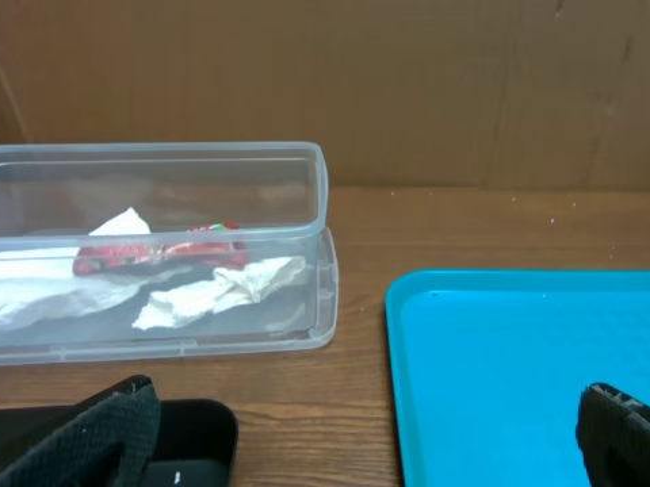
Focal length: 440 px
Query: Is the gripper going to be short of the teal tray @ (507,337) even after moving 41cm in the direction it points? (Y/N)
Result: N
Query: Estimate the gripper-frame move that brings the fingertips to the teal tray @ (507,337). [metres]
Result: It's 0.108m to the right, 0.150m down and 0.213m forward in the gripper's frame.
